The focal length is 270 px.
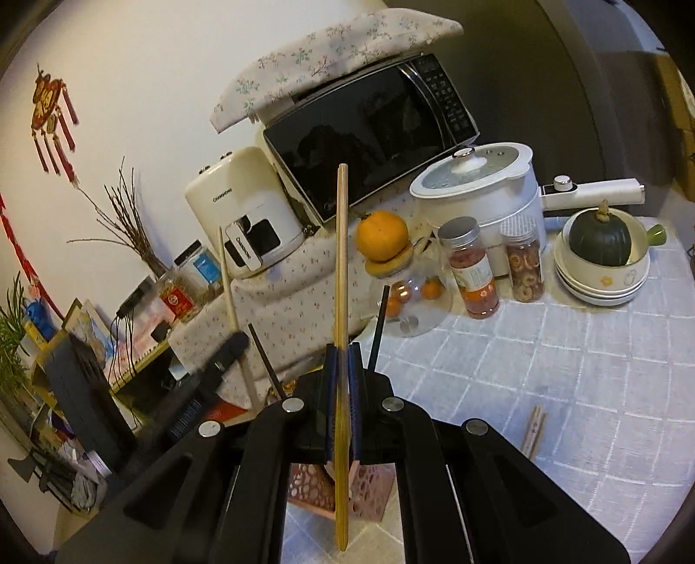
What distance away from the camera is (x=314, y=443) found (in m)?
0.07

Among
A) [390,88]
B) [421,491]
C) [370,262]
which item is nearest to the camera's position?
[421,491]

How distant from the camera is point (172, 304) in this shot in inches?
24.81

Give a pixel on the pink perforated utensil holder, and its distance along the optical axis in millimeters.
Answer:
(368, 491), 205 millimeters

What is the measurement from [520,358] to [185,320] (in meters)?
0.78

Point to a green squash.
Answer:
(599, 238)

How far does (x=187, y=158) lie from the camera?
70.6 centimetres

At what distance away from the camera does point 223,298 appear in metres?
0.64

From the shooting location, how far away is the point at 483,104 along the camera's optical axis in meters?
0.59

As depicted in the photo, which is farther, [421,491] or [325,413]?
[325,413]

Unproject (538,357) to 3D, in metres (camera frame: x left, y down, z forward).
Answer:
(-0.242, 0.093, 0.267)

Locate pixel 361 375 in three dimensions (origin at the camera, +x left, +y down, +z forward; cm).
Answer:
(-0.6, 3.5, 9.8)

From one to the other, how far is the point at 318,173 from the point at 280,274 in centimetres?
25.6

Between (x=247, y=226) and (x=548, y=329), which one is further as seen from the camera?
(x=247, y=226)

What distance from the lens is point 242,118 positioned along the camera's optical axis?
1.290 feet

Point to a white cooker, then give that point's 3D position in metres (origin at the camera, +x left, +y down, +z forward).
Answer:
(478,191), at (-0.179, -0.125, 0.322)

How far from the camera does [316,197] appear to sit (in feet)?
1.76

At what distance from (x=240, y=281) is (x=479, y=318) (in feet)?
1.83

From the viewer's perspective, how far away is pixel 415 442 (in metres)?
0.06

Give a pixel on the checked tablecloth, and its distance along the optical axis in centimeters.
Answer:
(565, 369), 22.9 centimeters

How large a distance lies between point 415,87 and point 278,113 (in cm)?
29.8
